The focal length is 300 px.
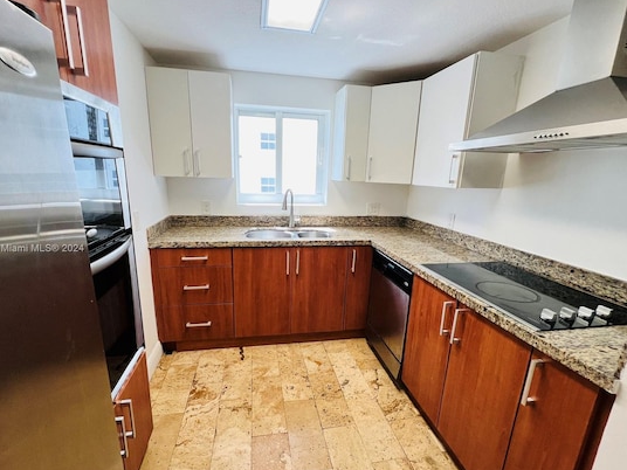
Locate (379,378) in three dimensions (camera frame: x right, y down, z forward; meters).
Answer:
(0.47, 1.02, 2.08)

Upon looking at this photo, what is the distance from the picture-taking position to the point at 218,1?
1567mm

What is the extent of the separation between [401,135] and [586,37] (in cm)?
126

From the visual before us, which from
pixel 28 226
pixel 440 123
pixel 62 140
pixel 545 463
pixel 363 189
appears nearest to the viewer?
pixel 28 226

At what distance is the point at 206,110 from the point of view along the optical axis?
7.60ft

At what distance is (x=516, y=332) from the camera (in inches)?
42.3

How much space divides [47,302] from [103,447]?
0.44 m

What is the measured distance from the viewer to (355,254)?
237 centimetres

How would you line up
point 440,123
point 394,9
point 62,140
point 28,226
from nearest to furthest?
1. point 28,226
2. point 62,140
3. point 394,9
4. point 440,123

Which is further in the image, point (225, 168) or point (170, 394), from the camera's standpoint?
point (225, 168)

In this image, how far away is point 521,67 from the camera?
185cm

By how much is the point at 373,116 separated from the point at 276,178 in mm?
1029

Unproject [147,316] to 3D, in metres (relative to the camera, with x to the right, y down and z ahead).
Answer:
(-1.15, 0.57, 2.01)

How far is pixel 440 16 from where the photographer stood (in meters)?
1.67

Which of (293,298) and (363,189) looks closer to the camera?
(293,298)

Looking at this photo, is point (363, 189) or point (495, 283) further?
point (363, 189)

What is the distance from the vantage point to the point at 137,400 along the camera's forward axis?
1265 millimetres

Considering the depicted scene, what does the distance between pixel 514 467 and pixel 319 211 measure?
89.0 inches

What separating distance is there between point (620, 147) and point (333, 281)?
1753 millimetres

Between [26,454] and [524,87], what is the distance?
2560 millimetres

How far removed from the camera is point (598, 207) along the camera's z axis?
4.73 ft

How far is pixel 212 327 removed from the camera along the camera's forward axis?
2.28 meters

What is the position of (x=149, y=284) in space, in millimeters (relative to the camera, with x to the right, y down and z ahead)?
(-1156, 354, 2051)
